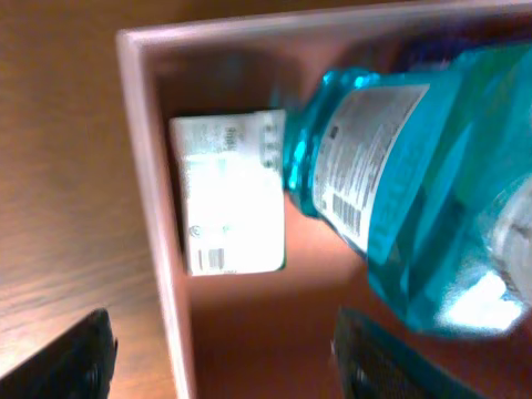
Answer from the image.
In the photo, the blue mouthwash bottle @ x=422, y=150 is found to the right of the gripper.
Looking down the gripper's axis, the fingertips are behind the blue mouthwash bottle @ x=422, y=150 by 2.3 centimeters.
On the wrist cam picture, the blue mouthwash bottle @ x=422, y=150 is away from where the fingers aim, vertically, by 4.2 centimeters up.
